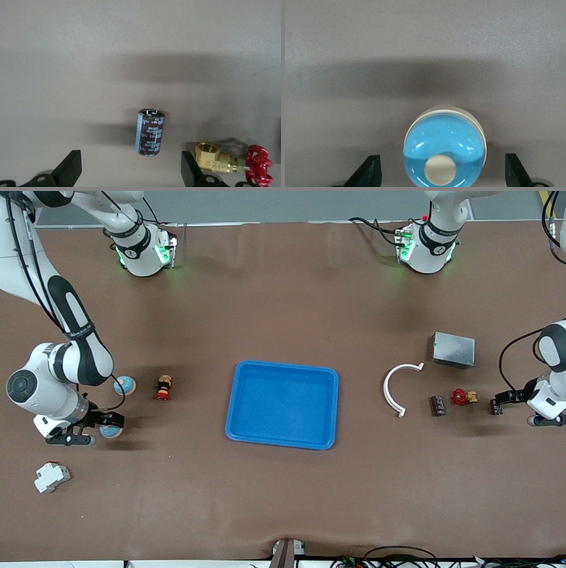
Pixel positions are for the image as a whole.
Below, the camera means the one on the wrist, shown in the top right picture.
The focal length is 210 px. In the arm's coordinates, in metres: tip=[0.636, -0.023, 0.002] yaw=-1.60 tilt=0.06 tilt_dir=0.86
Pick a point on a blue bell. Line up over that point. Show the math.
Blue bell: pixel (444, 153)
Going straight down, the gripper lands at: (442, 158)
Offset right in the picture ≈ 0.005 m
Offset up in the picture ≈ 0.016 m
Picture right, in the arm's axes = (cos(yaw), sin(yaw)) = (cos(-1.60), sin(-1.60)) = (-0.029, -1.000)
Picture up, in the arm's axes = (-sin(yaw), cos(yaw)) = (1.000, -0.029)
Move = offset right × picture right + offset up × picture up = 0.005 × (-0.029, -1.000) + 0.016 × (1.000, -0.029) = (0.016, -0.005) m
New position = tip + move = (0.636, -0.023) + (0.016, -0.005) = (0.652, -0.028) m
Length of the move = √(0.016² + (-0.005)²) = 0.017 m
Lined up already (within 0.02 m)? 0.017 < 0.02, so yes
